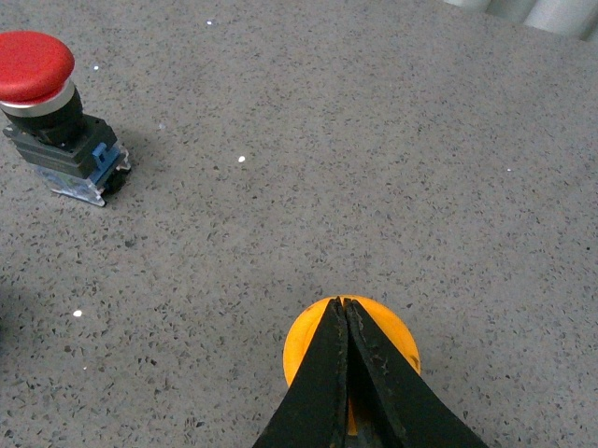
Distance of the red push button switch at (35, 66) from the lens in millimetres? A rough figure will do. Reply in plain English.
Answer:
The image puts the red push button switch at (35, 66) at a depth of 144 mm.
